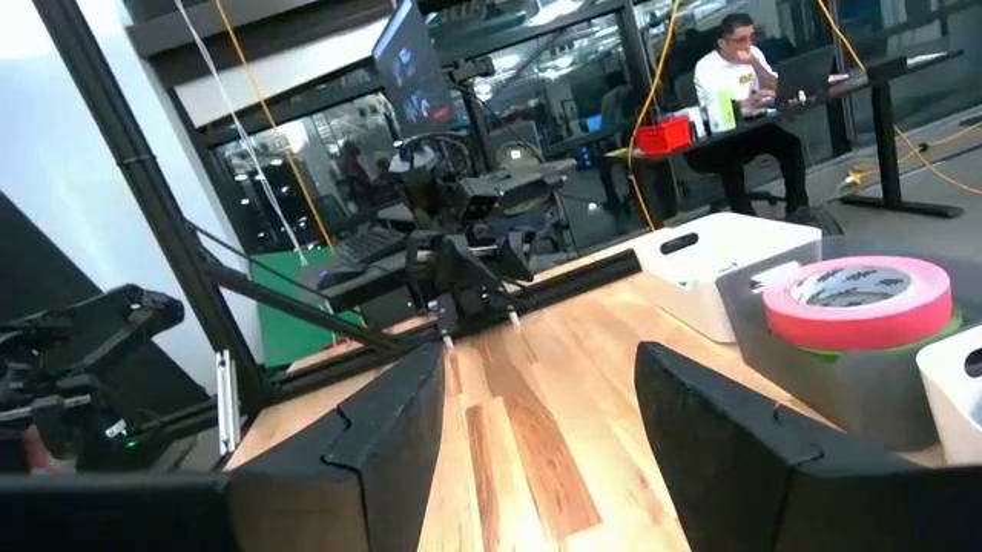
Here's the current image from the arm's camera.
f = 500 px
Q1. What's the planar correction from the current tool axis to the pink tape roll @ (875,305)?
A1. right 25.4 cm and down 8.5 cm

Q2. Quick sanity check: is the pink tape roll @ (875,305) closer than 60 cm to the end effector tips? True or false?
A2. true

